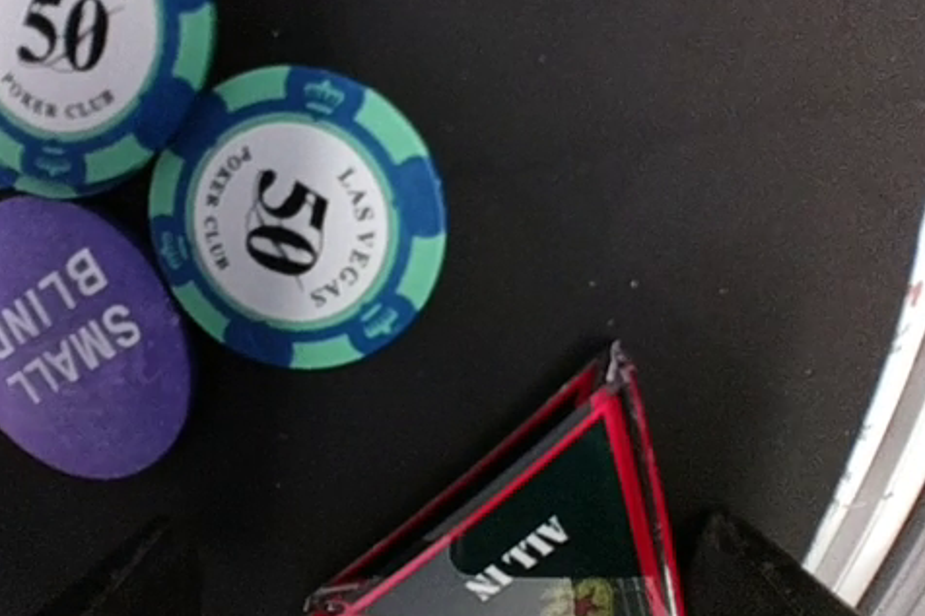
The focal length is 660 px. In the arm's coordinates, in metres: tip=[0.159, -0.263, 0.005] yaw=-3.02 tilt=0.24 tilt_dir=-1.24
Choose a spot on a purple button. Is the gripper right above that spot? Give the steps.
Purple button: at (68, 341)
Going straight down, the gripper lands at: (446, 559)
Gap right in the picture ≈ -0.055 m
Gap up in the picture ≈ 0.035 m
Picture right, in the arm's axes = (cos(yaw), sin(yaw)) = (cos(-3.02), sin(-3.02)) = (-0.993, -0.121)
Picture up, in the arm's axes = (-sin(yaw), cos(yaw)) = (0.121, -0.993)
Move = gap right × picture right + gap up × picture up = -0.055 × (-0.993, -0.121) + 0.035 × (0.121, -0.993) = (0.059, -0.028) m
Goal = tip + move = (0.159, -0.263) + (0.059, -0.028) = (0.218, -0.291) m
Distance to move = √(0.059² + (-0.028)²) = 0.065 m
Lined up (within 0.02 m)? 0.065 ≥ 0.02, so no
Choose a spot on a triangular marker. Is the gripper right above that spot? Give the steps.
Triangular marker: at (535, 574)
Going straight down, the gripper lands at: (446, 559)
Gap right in the picture ≈ 0.014 m
Gap up in the picture ≈ -0.002 m
Picture right, in the arm's axes = (cos(yaw), sin(yaw)) = (cos(-3.02), sin(-3.02)) = (-0.993, -0.121)
Picture up, in the arm's axes = (-sin(yaw), cos(yaw)) = (0.121, -0.993)
Move = gap right × picture right + gap up × picture up = 0.014 × (-0.993, -0.121) + (-0.002) × (0.121, -0.993) = (-0.014, 0.000) m
Goal = tip + move = (0.159, -0.263) + (-0.014, 0.000) = (0.145, -0.263) m
Distance to move = √((-0.014)² + 0.000²) = 0.014 m
Lined up (within 0.02 m)? 0.014 < 0.02, so yes
